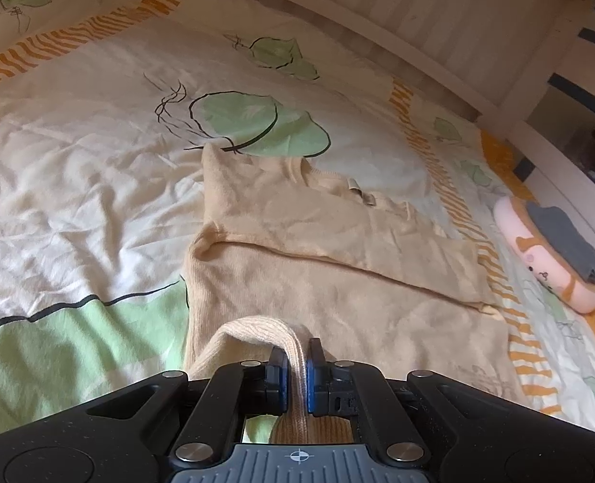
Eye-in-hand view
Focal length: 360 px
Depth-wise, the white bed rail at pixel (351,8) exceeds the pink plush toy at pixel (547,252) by 46.9 centimetres.
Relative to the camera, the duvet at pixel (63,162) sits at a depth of 27.8 centimetres.
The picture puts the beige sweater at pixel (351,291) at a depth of 32.3 centimetres.
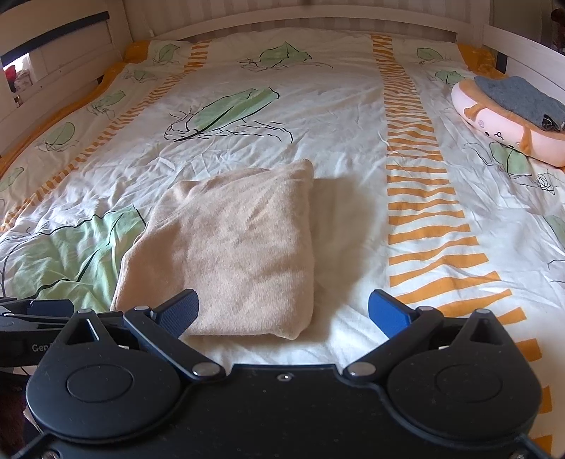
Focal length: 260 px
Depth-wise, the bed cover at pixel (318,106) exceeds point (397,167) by 17.2 centimetres.
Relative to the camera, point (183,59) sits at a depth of 100.7 centimetres.
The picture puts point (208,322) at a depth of 19.4 centimetres.
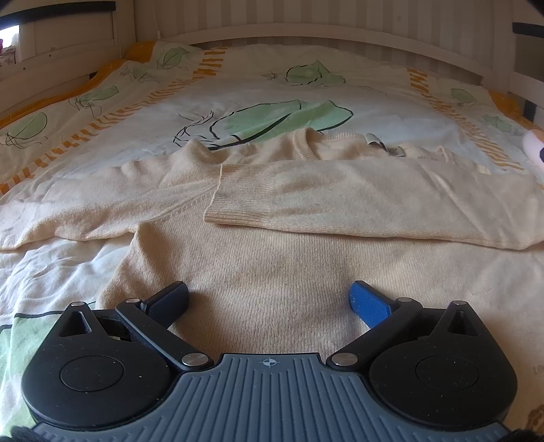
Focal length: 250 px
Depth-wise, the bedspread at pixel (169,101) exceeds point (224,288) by 42.8 centimetres.
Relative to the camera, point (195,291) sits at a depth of 12.8 centimetres.
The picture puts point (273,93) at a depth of 56.3 centimetres.
